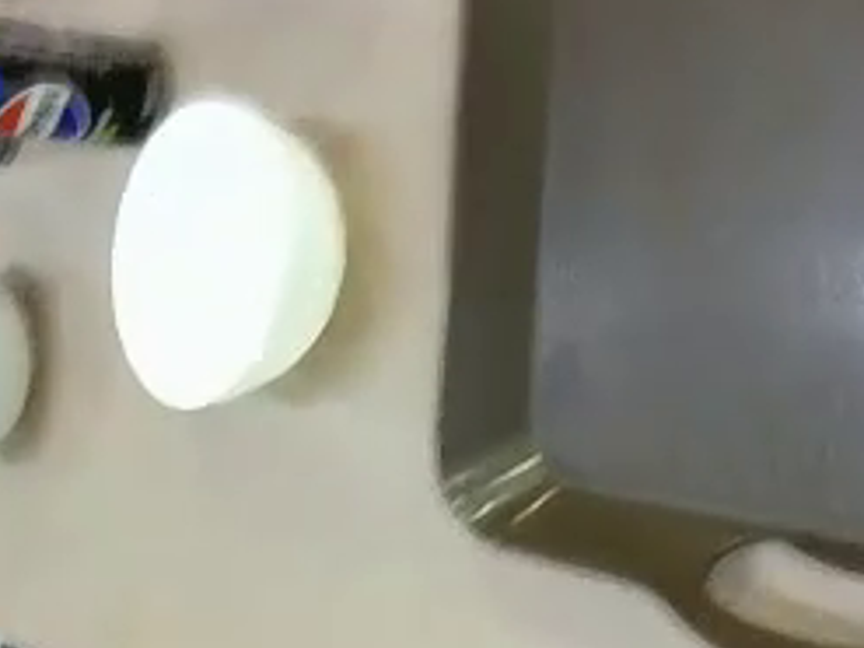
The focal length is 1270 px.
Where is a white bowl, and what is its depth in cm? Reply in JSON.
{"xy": [229, 222], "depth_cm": 46.2}
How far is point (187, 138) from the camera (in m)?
0.47
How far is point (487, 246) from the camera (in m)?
0.39
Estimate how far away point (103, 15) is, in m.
0.61
